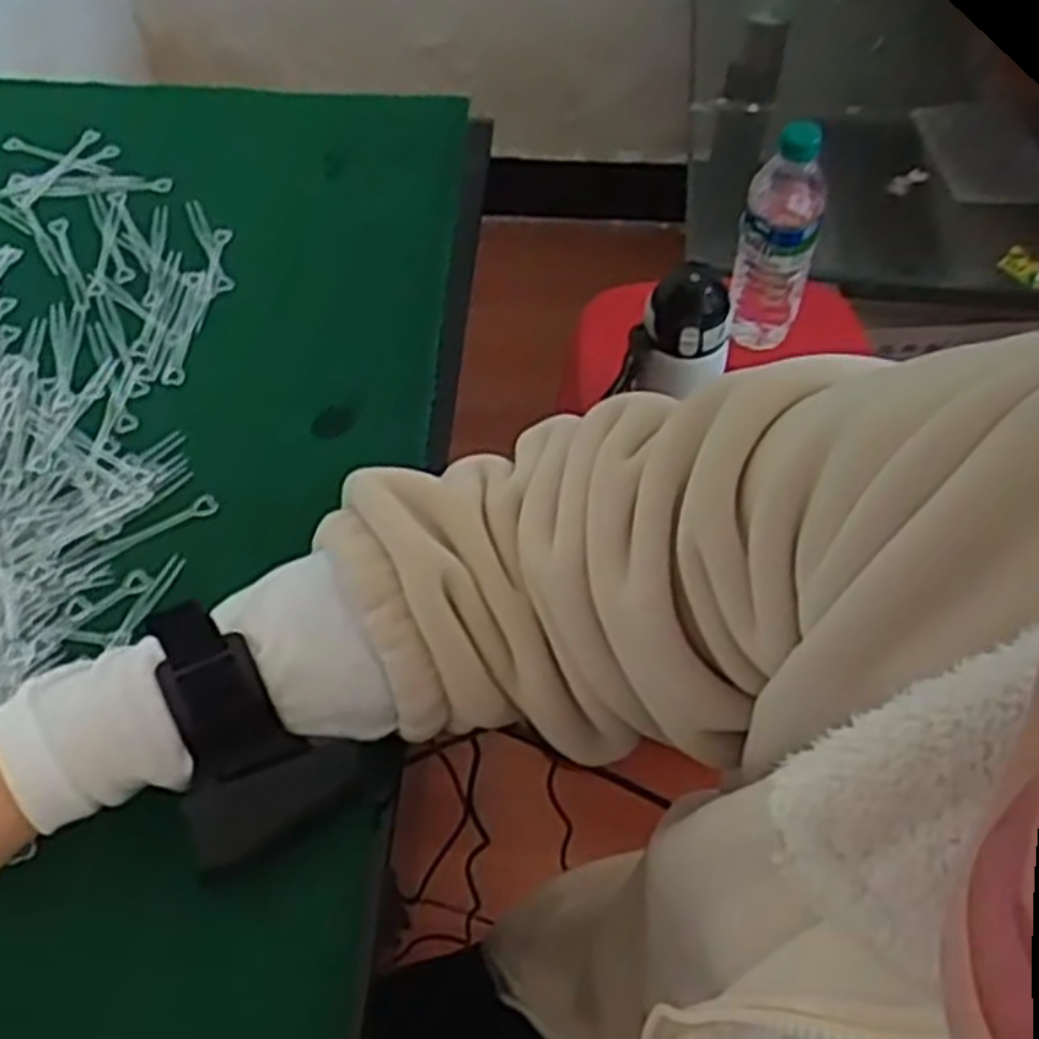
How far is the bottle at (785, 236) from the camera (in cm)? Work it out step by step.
Edge pixels: (806, 120), (747, 350)
Real size ≈ 21.2 cm
Size in pixels = √((806 - 747)² + (350 - 120)²) = 237 px
Focal length ≈ 1050 px
Distance = focal length · real size / size in pixels = 1050 · 21.2 / 237 = 93.9 cm
